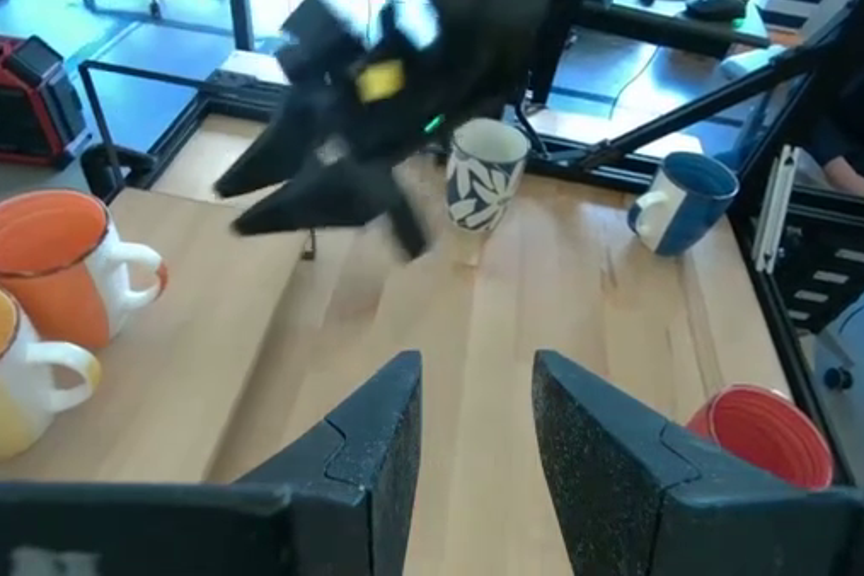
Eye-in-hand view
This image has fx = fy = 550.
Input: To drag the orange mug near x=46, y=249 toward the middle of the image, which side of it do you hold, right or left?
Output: Right.
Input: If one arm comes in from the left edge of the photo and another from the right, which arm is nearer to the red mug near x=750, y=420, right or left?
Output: Right.
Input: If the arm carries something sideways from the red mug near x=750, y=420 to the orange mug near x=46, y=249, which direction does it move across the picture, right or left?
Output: Left.
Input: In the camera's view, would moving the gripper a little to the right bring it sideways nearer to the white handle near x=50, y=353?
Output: No.
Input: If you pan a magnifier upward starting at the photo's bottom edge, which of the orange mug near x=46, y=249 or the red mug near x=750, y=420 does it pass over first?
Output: The red mug.
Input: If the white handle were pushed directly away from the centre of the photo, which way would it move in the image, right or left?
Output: Left.
